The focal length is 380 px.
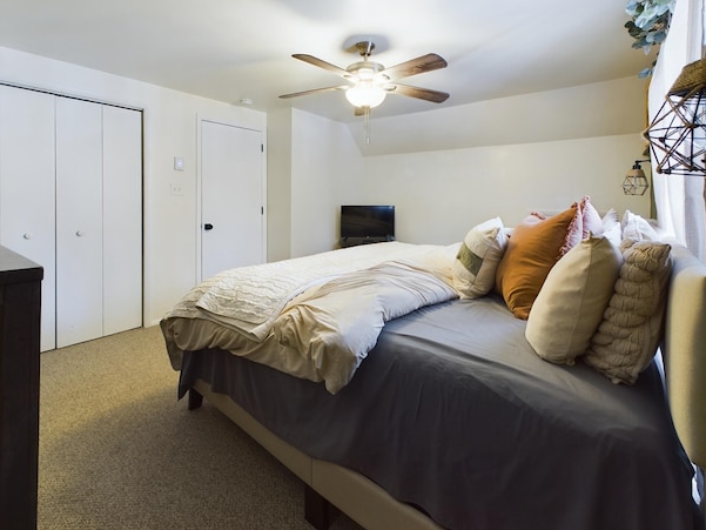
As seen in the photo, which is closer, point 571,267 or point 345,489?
point 571,267

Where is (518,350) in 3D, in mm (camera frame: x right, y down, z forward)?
(521, 269, 1189)

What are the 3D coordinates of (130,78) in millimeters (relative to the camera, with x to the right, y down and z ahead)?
(-1910, -1611, 3278)

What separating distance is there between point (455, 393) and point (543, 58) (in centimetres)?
271

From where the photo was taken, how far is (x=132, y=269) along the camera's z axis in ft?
11.5

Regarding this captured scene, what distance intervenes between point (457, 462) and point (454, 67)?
112 inches

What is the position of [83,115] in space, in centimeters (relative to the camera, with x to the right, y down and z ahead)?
(-220, -122, 312)

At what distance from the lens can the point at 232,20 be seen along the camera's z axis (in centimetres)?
222

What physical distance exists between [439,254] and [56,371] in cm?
275

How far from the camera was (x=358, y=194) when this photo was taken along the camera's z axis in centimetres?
526

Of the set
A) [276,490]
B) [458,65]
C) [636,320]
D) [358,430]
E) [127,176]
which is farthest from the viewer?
[127,176]

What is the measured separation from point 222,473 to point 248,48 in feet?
8.49

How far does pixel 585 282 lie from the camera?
1.04 m

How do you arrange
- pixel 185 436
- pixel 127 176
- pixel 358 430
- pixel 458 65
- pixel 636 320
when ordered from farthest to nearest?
pixel 127 176 > pixel 458 65 > pixel 185 436 > pixel 358 430 > pixel 636 320

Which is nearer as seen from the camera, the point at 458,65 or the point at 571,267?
the point at 571,267

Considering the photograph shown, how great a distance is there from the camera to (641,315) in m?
0.98

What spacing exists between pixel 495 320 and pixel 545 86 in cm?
282

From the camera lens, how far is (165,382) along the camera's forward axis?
2574 millimetres

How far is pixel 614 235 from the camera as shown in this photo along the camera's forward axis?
5.10 ft

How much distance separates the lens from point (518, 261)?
5.44 ft

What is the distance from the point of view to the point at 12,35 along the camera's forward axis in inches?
99.6

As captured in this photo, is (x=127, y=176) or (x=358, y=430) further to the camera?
(x=127, y=176)

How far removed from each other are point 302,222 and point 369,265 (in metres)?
2.34
